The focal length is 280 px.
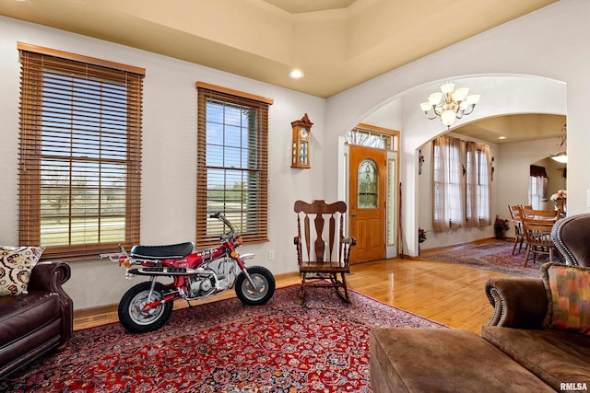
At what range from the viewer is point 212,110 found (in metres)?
3.37

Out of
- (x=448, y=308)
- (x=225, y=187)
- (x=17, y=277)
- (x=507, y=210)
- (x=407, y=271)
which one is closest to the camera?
(x=17, y=277)

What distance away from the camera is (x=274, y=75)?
346cm

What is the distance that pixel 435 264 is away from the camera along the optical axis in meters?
4.83

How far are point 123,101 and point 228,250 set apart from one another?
188 cm

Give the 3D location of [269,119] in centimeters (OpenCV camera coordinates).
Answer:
(-34, -105, 374)

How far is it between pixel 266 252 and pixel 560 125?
7.43 metres

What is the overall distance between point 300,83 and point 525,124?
6345mm

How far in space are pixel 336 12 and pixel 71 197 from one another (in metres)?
3.35

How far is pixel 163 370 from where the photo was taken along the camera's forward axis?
5.98 ft

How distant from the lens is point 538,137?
7.23m

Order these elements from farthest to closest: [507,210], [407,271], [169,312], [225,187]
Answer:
[507,210], [407,271], [225,187], [169,312]

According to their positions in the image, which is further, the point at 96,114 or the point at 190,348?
the point at 96,114

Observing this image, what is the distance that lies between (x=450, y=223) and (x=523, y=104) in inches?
116

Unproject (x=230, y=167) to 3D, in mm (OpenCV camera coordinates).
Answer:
(-819, -372, 3473)

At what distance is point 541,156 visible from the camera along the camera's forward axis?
7.52 meters

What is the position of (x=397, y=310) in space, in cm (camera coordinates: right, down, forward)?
(105, 117, 282)

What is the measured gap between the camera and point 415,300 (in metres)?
3.13

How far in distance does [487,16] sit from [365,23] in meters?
1.10

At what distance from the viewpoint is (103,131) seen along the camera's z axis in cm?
274

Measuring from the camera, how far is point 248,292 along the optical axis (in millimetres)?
2930

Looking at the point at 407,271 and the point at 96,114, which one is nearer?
the point at 96,114
